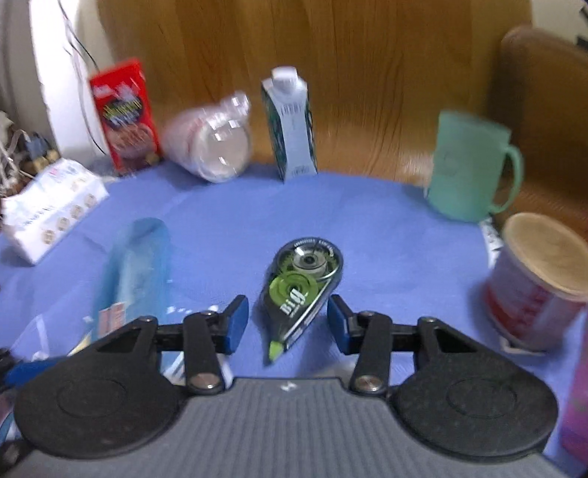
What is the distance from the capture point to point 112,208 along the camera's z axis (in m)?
0.342

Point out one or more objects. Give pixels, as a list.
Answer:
- paper-lidded cup (536, 287)

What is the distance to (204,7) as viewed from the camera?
0.264 metres

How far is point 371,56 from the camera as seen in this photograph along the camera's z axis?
0.255 m

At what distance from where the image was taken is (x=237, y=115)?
1.052 ft

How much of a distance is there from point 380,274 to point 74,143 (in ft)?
2.399

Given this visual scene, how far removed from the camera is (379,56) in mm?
252

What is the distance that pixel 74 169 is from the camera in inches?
12.61

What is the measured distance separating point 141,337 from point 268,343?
0.119 m

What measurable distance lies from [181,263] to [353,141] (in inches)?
9.72

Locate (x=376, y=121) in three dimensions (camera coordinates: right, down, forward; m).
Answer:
(0.102, -0.142, 0.302)

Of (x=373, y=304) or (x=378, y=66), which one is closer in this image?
(x=373, y=304)

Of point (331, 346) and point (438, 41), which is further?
point (438, 41)

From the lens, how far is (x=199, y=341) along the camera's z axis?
0.073m

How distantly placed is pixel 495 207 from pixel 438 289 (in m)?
0.159

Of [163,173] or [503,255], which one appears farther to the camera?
[163,173]

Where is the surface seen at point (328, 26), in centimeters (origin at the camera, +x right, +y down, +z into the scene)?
(4.1, -24.2, 24.3)

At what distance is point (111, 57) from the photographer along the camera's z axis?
364 mm
